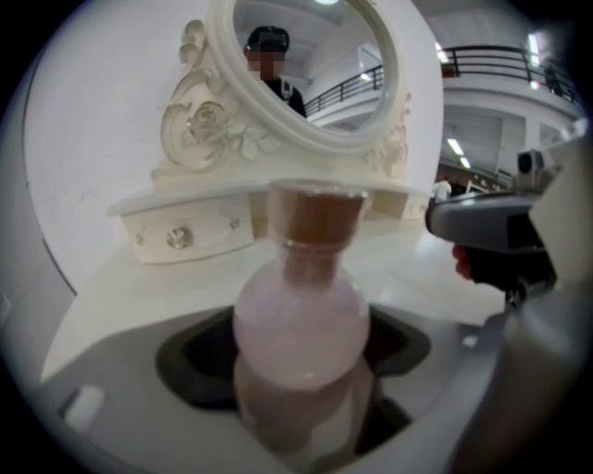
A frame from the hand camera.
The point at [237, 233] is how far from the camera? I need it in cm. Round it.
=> 17 cm
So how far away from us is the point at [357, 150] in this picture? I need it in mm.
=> 289 mm
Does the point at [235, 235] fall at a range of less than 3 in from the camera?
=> nope
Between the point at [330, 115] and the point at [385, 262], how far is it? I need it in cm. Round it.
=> 31 cm
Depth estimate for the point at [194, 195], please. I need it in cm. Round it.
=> 12 cm
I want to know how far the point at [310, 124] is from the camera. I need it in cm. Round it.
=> 22 cm
